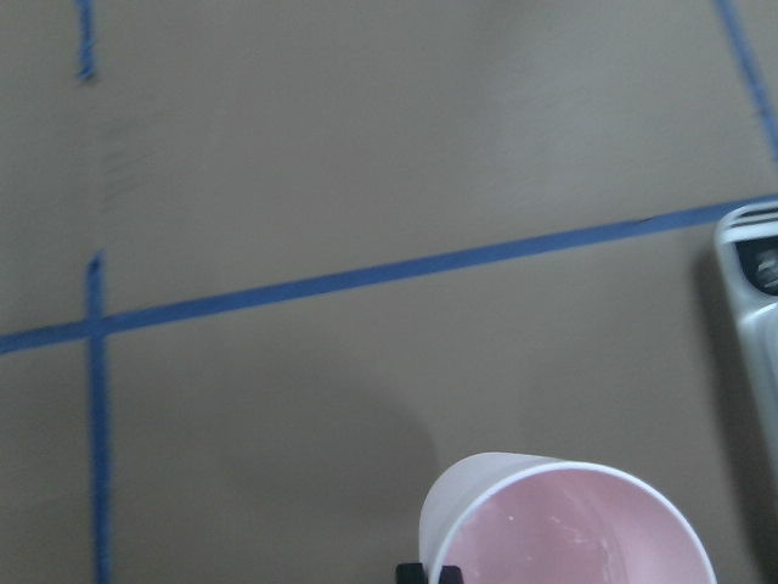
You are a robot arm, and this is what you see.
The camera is 30.0 centimeters above the work surface.
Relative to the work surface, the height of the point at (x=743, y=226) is 2.2 centimeters.
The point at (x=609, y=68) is 0.0 centimeters above the work surface.
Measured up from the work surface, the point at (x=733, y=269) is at 2.2 centimeters.
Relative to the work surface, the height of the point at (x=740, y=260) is 2.2 centimeters.
